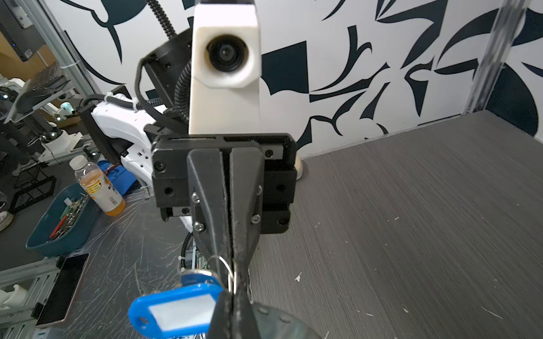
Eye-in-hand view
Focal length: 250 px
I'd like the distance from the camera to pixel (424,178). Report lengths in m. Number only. 0.643
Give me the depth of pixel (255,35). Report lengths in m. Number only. 0.114
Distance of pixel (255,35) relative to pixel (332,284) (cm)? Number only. 48.1
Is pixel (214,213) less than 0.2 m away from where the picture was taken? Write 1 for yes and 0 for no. 1
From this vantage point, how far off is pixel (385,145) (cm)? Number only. 74.0
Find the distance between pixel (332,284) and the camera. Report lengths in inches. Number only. 19.6
